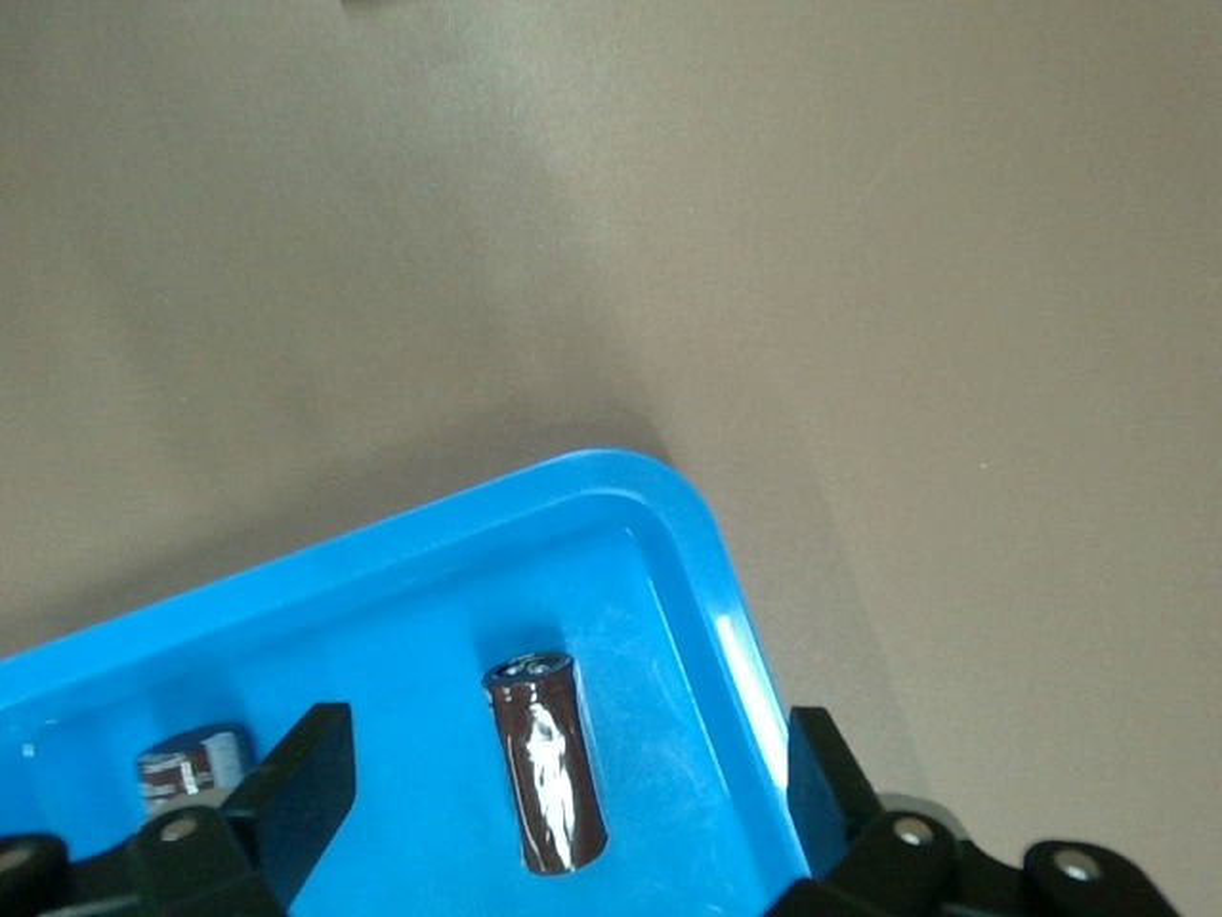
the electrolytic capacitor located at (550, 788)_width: 1 inch
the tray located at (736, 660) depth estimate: 9 inches
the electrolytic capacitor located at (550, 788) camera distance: 9 inches
